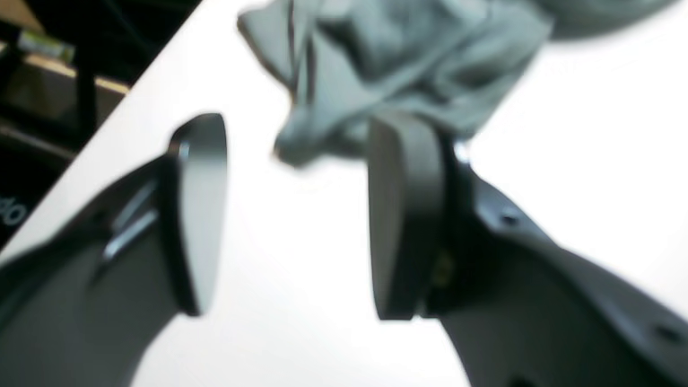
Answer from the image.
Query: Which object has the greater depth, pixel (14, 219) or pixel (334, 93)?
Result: Pixel (14, 219).
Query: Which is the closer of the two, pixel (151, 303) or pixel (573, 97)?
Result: Pixel (151, 303).
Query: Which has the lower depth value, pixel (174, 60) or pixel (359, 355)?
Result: Pixel (359, 355).
